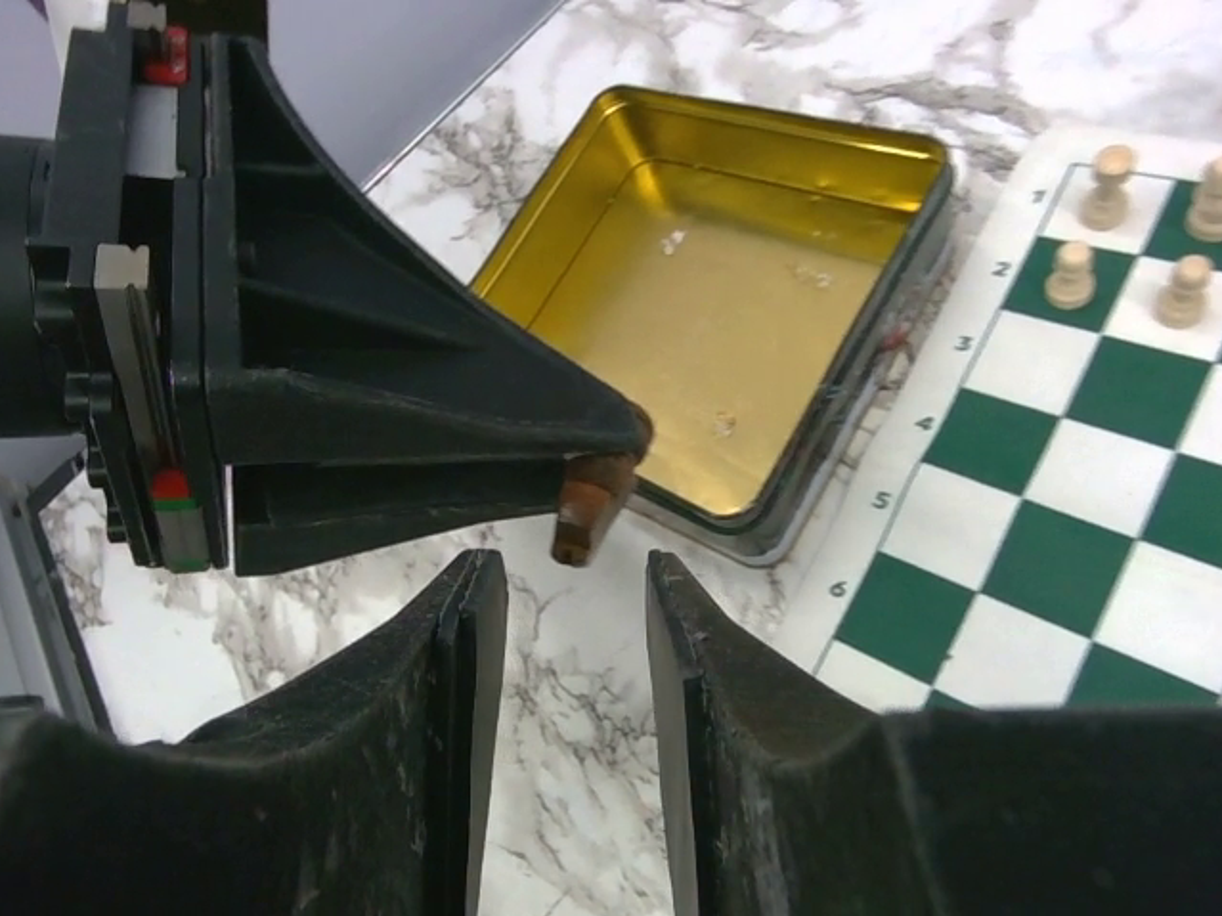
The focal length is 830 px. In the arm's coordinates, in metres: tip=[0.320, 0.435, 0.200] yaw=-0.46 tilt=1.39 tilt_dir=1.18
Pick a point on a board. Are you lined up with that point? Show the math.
Board: pixel (1117, 540)
Going straight down, the gripper lands at: (769, 743)
Gap right in the picture ≈ 0.125 m
Gap up in the picture ≈ 0.055 m
Picture right, in the arm's axes = (cos(yaw), sin(yaw)) = (cos(-0.46), sin(-0.46)) = (0.896, -0.444)
Picture up, in the arm's axes = (-sin(yaw), cos(yaw)) = (0.444, 0.896)
Move = gap right * picture right + gap up * picture up = 0.125 * (0.896, -0.444) + 0.055 * (0.444, 0.896) = (0.136, -0.006) m
Target = tip + move = (0.320, 0.435) + (0.136, -0.006) = (0.456, 0.429) m
Length of the move = sqrt(0.136^2 + (-0.006)^2) = 0.136 m
Lined up (within 0.02 m)? 0.136 >= 0.02, so no
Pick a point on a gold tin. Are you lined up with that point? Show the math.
Gold tin: pixel (718, 253)
Going straight down, the gripper lands at: (769, 743)
Gap right in the picture ≈ 0.002 m
Gap up in the picture ≈ 0.220 m
Picture right, in the arm's axes = (cos(yaw), sin(yaw)) = (cos(-0.46), sin(-0.46)) = (0.896, -0.444)
Picture up, in the arm's axes = (-sin(yaw), cos(yaw)) = (0.444, 0.896)
Move = gap right * picture right + gap up * picture up = 0.002 * (0.896, -0.444) + 0.220 * (0.444, 0.896) = (0.099, 0.196) m
Target = tip + move = (0.320, 0.435) + (0.099, 0.196) = (0.419, 0.631) m
Length of the move = sqrt(0.099^2 + 0.196^2) = 0.220 m
Lined up (within 0.02 m)? 0.220 >= 0.02, so no
